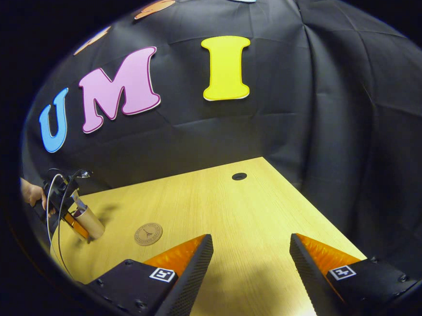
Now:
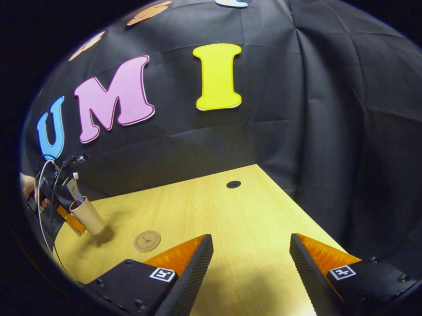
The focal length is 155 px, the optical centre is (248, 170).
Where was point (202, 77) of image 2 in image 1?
[210, 67]
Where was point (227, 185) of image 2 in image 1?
[232, 177]
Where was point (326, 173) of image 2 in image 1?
[333, 168]
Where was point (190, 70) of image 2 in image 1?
[198, 61]
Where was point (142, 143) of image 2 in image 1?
[147, 133]
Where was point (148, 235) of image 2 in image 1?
[149, 228]
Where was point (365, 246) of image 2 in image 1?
[370, 242]
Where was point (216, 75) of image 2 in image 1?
[224, 66]
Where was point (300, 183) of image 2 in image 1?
[306, 177]
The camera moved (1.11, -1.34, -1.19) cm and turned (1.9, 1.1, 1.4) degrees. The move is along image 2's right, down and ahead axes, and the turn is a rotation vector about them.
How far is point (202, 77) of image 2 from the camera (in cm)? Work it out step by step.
In image 1: (210, 67)
Lens distortion: too large to triangulate
Estimated depth ~ 43.3 cm
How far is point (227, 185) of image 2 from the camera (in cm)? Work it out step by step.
In image 1: (232, 177)
Lens distortion: small
With the camera's turn undone = (232, 177) rotated by (-1.9, -1.1, -1.4) degrees = (229, 183)
Shift in x = 229 - 227 = 2 px, too small to triangulate
Estimated depth ~ 55.3 cm
